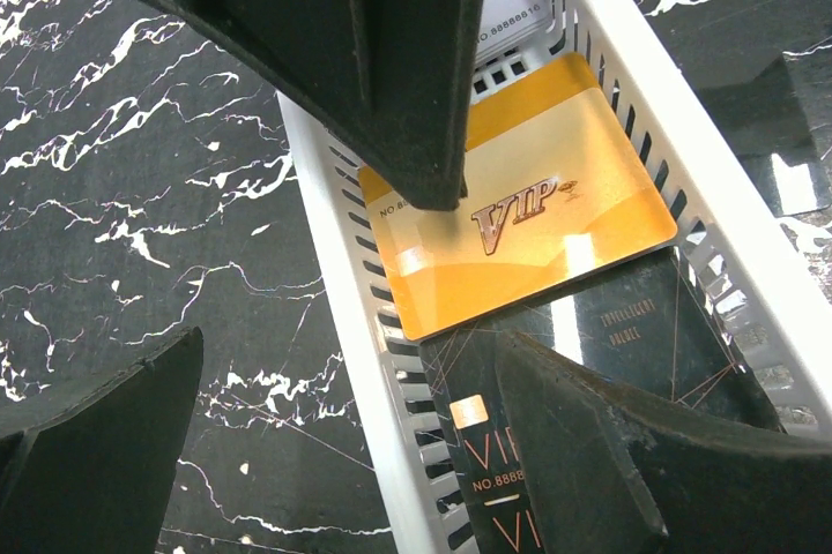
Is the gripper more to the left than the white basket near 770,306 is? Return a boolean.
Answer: true
